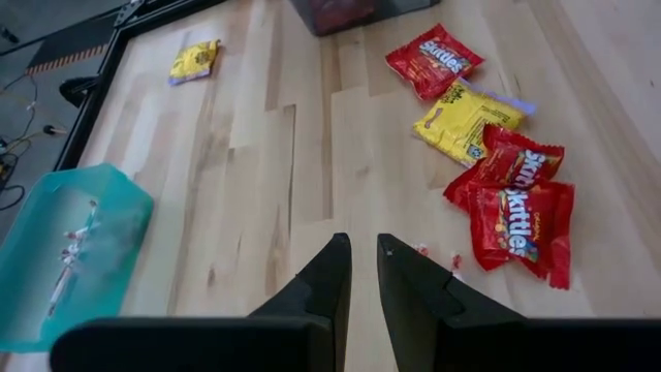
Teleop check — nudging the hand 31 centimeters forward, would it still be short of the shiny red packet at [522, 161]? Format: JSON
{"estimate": false}
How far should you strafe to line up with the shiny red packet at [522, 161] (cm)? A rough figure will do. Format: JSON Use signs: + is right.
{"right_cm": 13}
